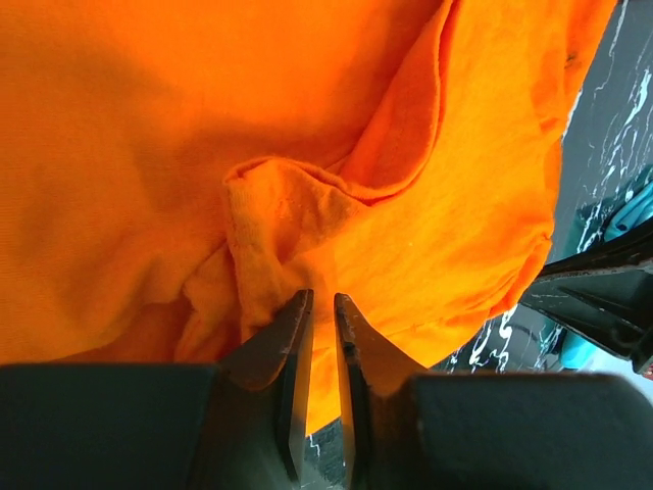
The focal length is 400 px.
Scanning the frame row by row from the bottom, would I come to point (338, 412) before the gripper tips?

Yes.

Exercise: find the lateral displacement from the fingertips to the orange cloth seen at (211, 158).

I need to move sideways to line up with the orange cloth seen at (211, 158), and the move is 2.9 cm to the left.

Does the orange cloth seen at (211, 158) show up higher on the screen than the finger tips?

Yes.

